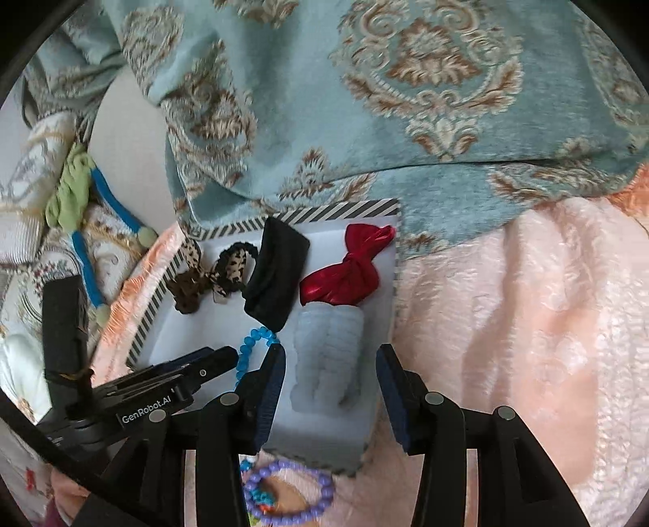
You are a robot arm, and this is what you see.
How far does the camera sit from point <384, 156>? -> around 247 millimetres
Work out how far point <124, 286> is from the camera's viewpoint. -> around 447 millimetres
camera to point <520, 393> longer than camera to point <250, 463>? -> no
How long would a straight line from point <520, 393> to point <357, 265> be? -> around 156 millimetres
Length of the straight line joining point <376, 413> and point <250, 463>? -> around 119 millimetres
